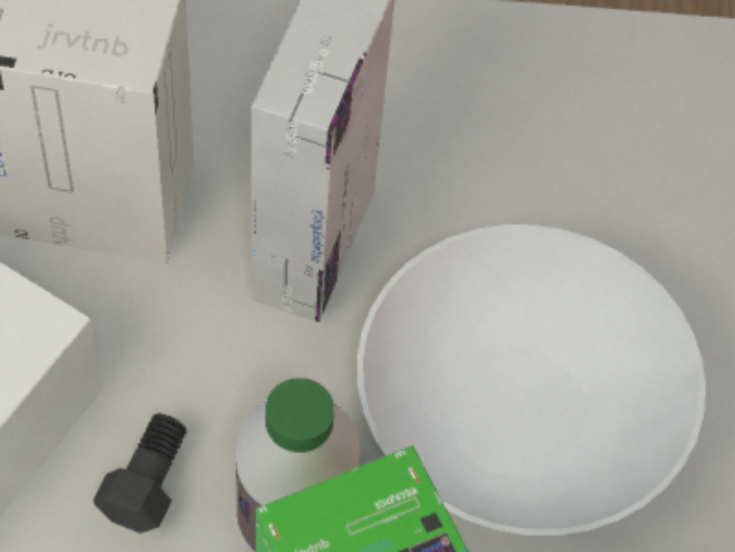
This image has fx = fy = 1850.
Q1. Can you tell how far the box located at (317, 140) is from the camera?
(A) 38.7 centimetres
(B) 82.6 centimetres
(C) 176.1 centimetres
(D) 18.2 centimetres
A1. (B)

Q2. Can you estimate how far the box located at (317, 140) is from the spot at pixel (163, 78)?
(A) 9.0 centimetres
(B) 5.0 centimetres
A2. (A)

Q3. how far is it the spot at pixel (218, 78) to the spot at pixel (269, 100)
(A) 14.5 centimetres
(B) 9.2 centimetres
(C) 23.0 centimetres
(D) 36.3 centimetres
A3. (C)

